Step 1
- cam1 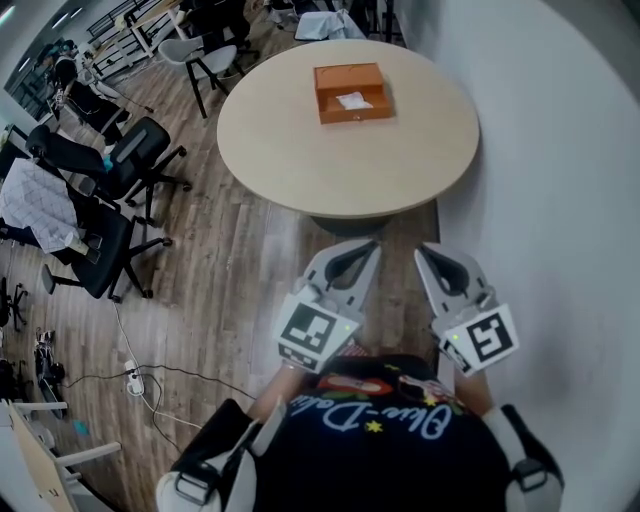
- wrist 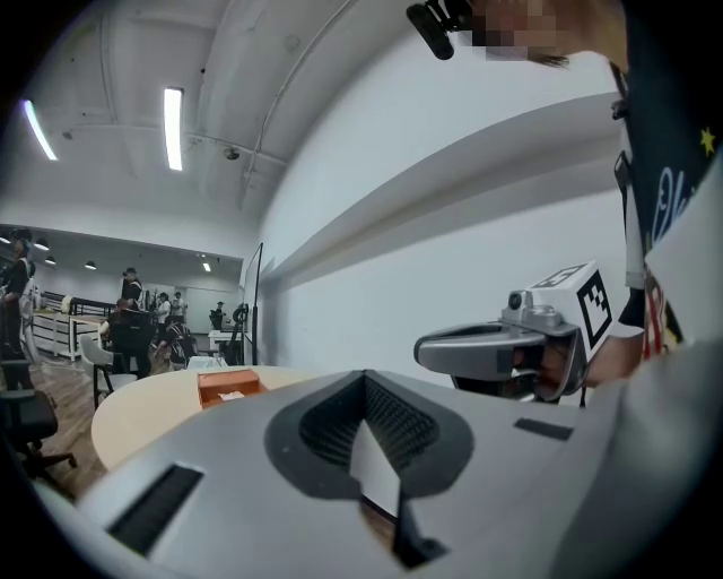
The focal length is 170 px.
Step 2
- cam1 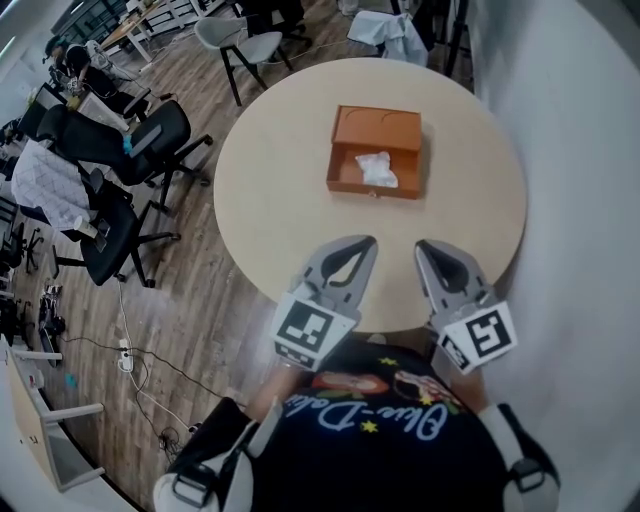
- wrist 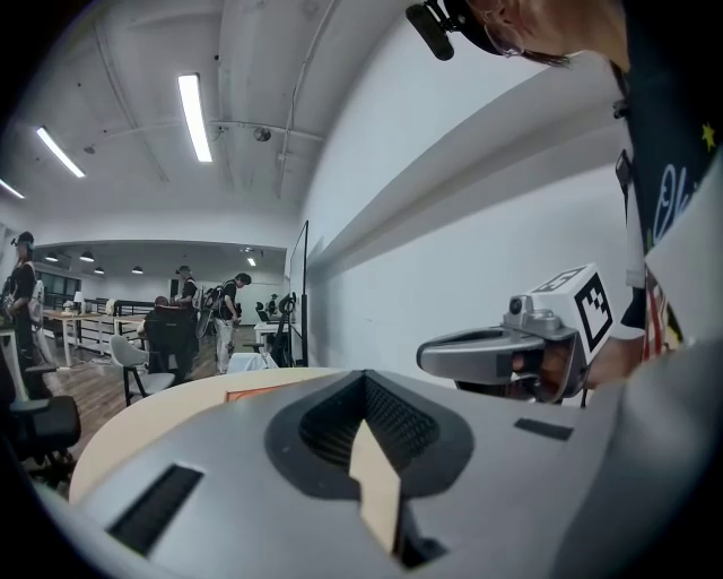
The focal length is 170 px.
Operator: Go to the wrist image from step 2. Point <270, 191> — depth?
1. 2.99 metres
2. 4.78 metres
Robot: 1. 2.99 metres
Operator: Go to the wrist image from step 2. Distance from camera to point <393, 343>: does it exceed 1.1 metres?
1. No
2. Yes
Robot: 1. No
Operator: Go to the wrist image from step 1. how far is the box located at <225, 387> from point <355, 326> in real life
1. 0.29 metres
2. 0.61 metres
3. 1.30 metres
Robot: 2. 0.61 metres
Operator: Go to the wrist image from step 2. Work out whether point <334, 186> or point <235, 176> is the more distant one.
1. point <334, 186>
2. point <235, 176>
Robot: 2. point <235, 176>
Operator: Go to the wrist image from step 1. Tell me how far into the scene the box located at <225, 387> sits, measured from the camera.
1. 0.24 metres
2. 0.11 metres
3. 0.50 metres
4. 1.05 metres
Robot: 3. 0.50 metres
